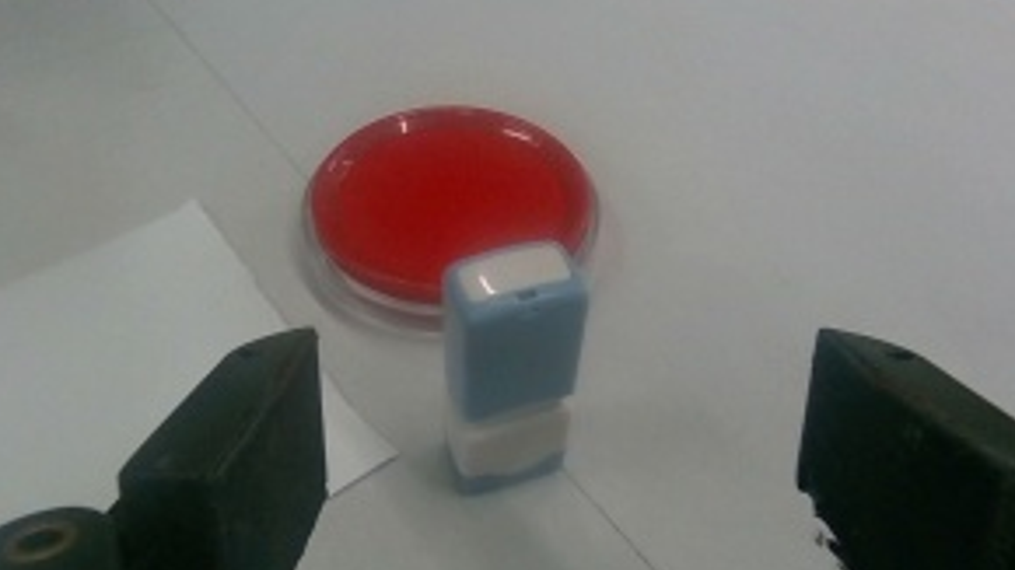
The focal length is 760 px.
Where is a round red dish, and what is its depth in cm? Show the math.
Location: (449, 183)
Edges: (316, 244), (571, 157)
Size in the image = sqrt((571 - 316)**2 + (244 - 157)**2) = 269 px
True size ~ 7.5 cm
Distance from the camera = focal length * true size / size in the image = 760 * 7.5 / 269 = 21.2 cm
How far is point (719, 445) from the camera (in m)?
0.18
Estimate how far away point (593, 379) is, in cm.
18.7
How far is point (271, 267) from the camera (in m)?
0.21
